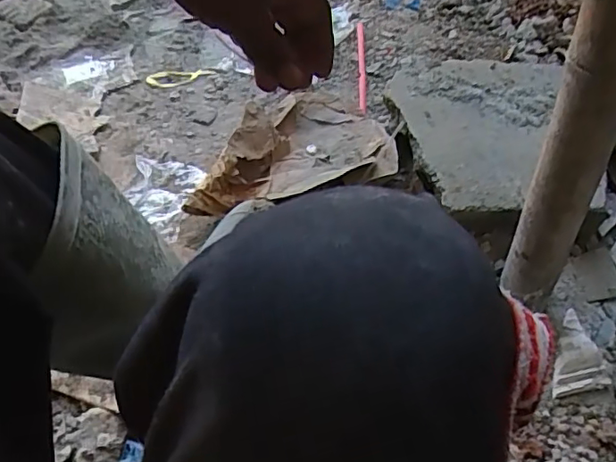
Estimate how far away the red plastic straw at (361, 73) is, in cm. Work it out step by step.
Endpoints: (361, 21), (363, 113)
Actual size ≈ 15.4 cm
Size in pixels = √((363 - 361)² + (113 - 21)²) = 92 px
Focal length ≈ 570 px
Distance = focal length × actual size / size in pixels = 570 × 15.4 / 92 = 95.4 cm
